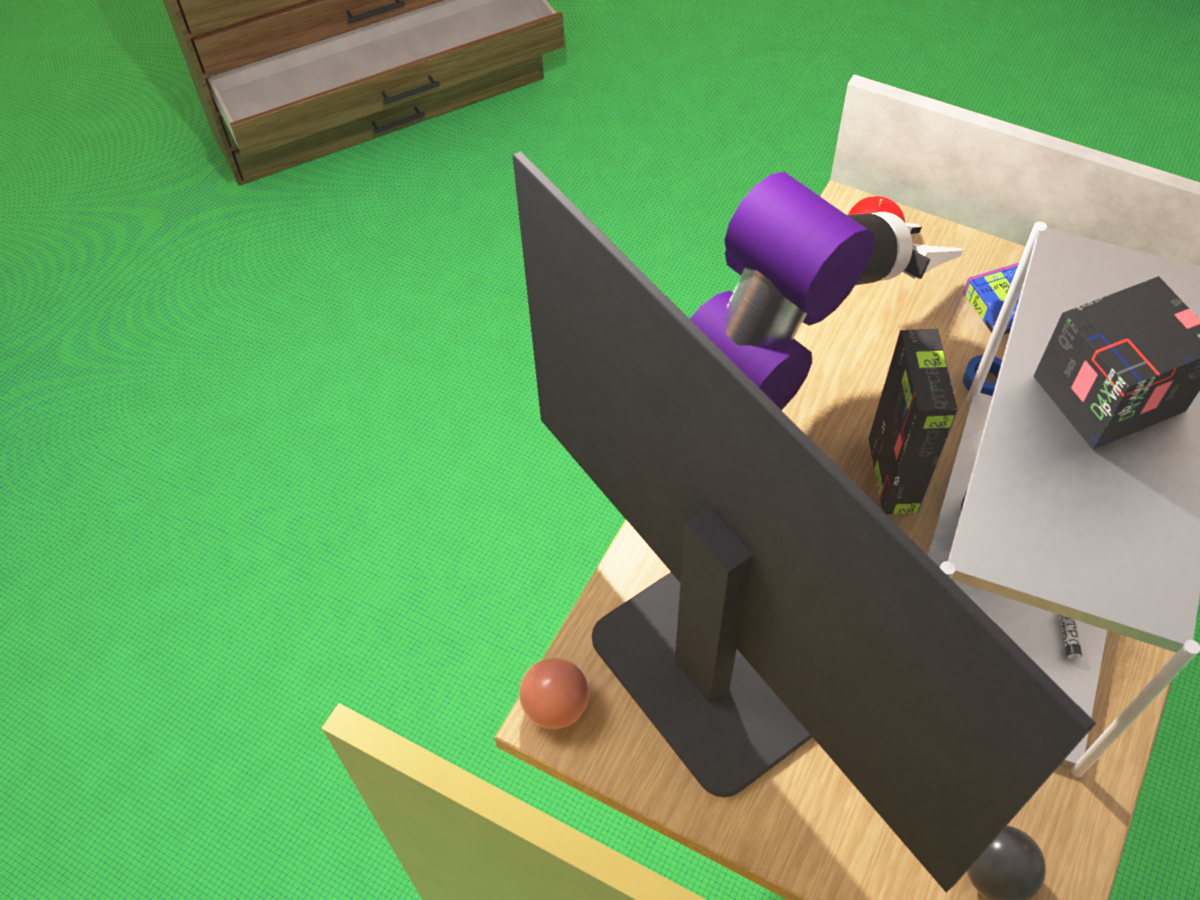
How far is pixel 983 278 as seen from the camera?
1.431 metres

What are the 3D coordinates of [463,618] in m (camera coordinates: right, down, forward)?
(-0.249, 0.307, 2.182)

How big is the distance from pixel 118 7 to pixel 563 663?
2.803m

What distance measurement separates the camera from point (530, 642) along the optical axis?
215.3cm

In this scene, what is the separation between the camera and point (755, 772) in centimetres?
112.0

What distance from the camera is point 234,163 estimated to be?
276.9 cm

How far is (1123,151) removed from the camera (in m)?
2.825

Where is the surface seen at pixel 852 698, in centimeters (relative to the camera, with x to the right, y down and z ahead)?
(19.5, 19.2, 92.6)

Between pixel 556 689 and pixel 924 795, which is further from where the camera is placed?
pixel 556 689

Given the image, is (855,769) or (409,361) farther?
(409,361)

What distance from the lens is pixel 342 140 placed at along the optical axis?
9.352 ft

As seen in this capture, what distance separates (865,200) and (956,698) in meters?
0.829

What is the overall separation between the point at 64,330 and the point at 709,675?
1994mm

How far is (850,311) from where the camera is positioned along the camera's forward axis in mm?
1443

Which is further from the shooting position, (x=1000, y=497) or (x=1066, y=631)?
(x=1066, y=631)

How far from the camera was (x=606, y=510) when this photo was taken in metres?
2.304

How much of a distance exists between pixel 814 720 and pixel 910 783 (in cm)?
12.0
